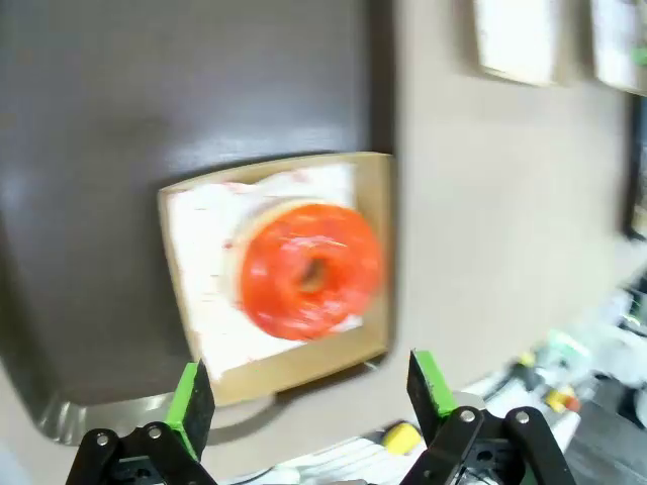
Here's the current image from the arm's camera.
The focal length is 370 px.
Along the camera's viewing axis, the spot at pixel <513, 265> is 36.2 cm out.
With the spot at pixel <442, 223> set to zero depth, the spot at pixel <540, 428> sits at -22.3 cm.
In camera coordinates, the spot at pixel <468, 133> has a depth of 28.7 cm.
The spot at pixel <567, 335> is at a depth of 71.4 cm.
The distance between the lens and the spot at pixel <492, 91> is 28.5 cm.
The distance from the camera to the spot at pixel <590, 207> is 41.2 cm.
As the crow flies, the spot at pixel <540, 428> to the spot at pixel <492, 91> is 29.6 cm.
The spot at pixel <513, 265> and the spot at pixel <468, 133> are 16.1 cm apart.
